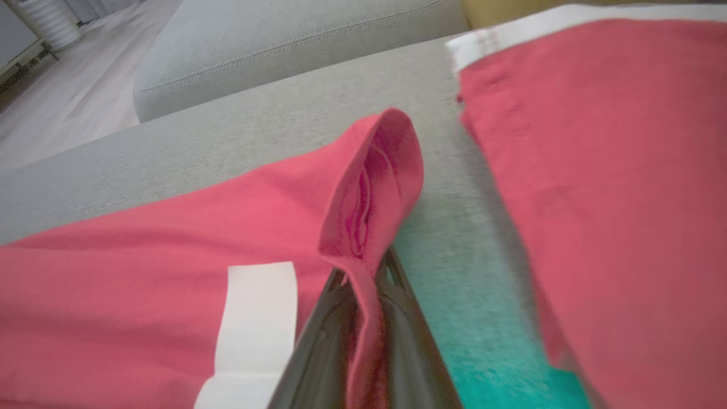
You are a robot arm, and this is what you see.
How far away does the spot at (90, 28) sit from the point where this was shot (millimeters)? 2457 mm.
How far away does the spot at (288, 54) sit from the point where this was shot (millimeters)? 399 mm.
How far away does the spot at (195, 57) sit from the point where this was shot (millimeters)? 407 mm.
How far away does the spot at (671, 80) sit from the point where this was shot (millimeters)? 85 mm.
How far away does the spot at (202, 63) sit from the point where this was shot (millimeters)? 403 mm.
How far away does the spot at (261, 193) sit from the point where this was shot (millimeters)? 130 mm.
